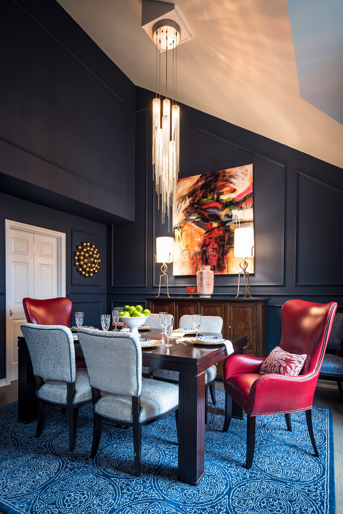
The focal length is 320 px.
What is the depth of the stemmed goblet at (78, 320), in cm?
271.1
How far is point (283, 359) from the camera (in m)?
2.375
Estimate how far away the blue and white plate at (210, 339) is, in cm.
240.8
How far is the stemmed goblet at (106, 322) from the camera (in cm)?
264.1
